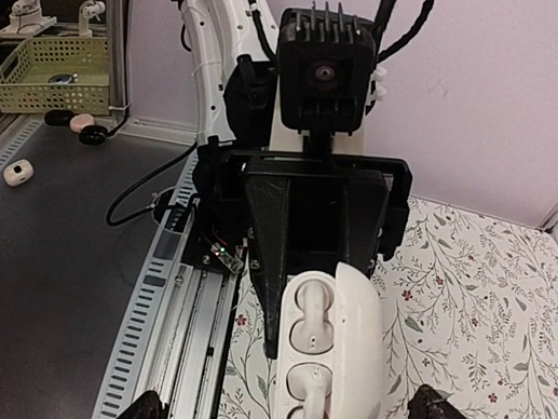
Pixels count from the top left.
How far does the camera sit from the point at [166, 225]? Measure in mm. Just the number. 523
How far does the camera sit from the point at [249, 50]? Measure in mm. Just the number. 312
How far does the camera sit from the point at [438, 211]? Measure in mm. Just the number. 677
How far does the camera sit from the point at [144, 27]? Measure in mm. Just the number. 555
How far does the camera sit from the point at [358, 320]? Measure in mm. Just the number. 106
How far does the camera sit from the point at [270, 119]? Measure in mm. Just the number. 289
